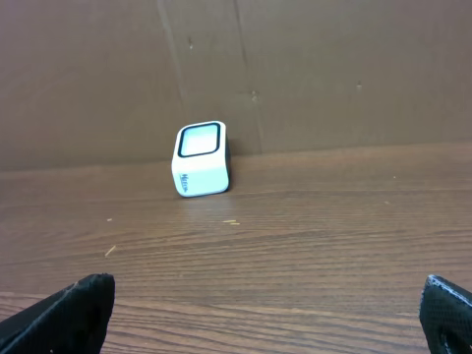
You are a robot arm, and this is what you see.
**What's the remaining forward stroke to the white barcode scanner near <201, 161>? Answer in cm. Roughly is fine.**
Still 41 cm.

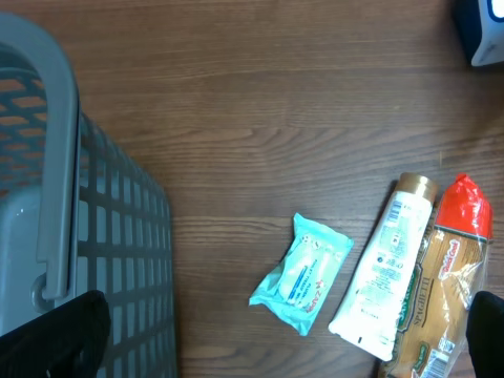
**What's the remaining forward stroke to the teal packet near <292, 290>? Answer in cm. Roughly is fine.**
Still 24 cm.

